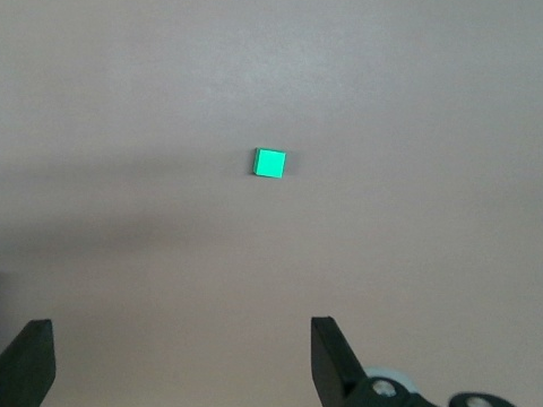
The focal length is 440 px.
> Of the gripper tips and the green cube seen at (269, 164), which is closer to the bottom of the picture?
the gripper tips
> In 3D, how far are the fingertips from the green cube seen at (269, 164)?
44.8cm
